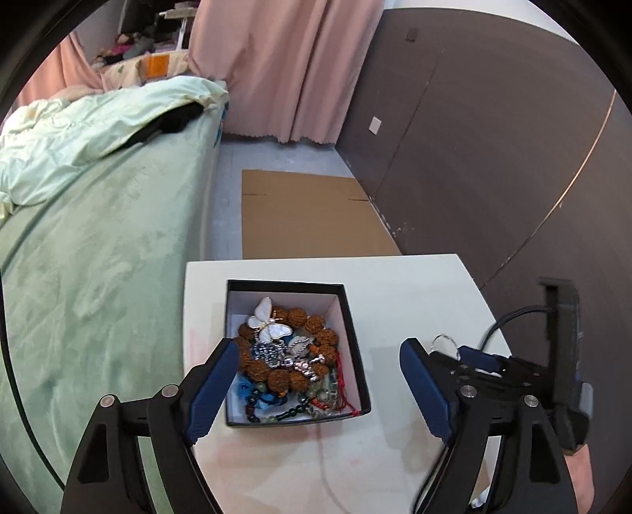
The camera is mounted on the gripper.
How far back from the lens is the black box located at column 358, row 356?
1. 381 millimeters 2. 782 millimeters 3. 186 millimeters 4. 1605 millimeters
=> 3. 186 millimeters
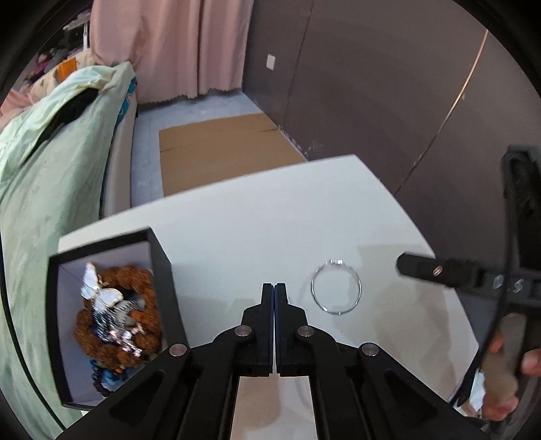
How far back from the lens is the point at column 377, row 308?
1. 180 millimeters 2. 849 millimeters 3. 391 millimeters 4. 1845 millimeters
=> 1. 180 millimeters
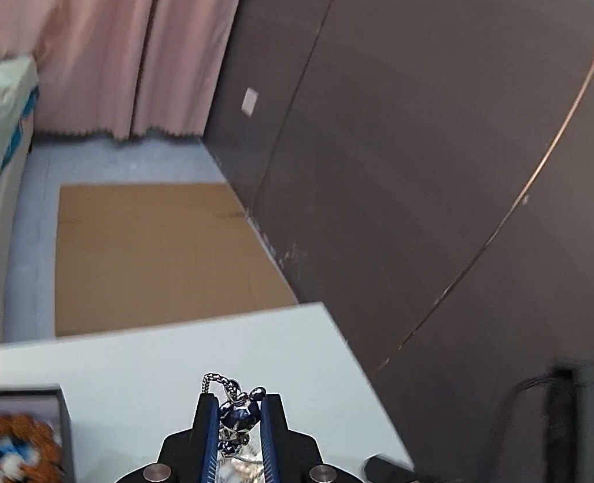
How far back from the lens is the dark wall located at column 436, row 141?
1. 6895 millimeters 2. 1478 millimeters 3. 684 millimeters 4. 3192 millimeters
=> 3. 684 millimeters
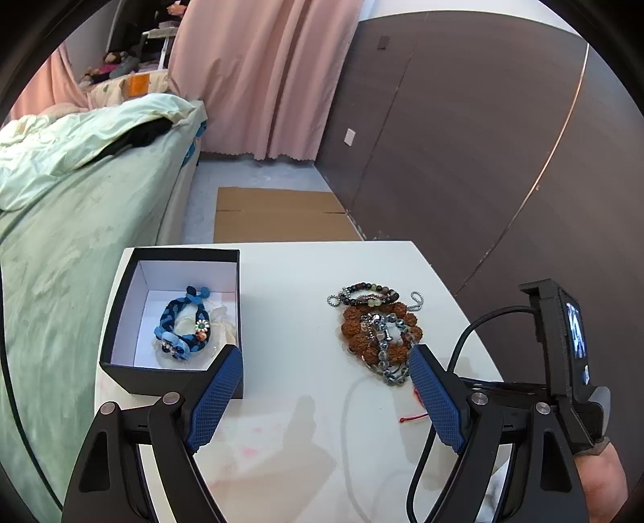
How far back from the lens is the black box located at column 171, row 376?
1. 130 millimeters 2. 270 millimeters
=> 1. 130 millimeters
